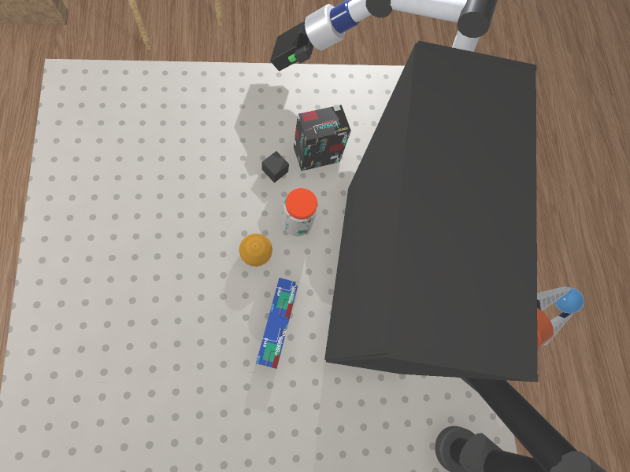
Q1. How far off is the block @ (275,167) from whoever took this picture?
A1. Roughly 100 centimeters.

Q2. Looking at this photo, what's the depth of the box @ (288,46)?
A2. Roughly 96 centimeters.

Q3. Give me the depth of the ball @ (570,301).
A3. Roughly 91 centimeters.

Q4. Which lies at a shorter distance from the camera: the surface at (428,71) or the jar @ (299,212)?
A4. The surface at (428,71).

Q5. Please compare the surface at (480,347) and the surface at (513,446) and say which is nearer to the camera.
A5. The surface at (480,347).

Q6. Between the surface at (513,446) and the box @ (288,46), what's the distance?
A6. Roughly 99 centimeters.

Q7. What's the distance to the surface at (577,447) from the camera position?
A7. Roughly 181 centimeters.

